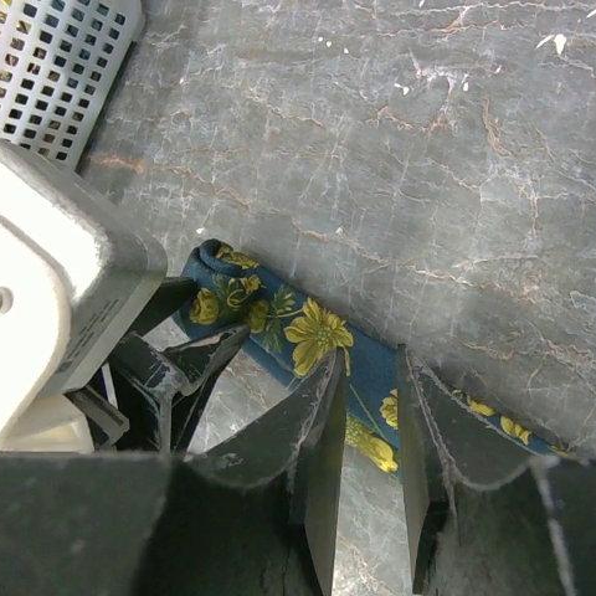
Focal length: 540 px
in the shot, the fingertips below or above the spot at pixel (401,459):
above
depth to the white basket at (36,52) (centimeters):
32.8
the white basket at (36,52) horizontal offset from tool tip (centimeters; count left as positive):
20.8
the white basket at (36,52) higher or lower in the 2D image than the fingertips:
higher
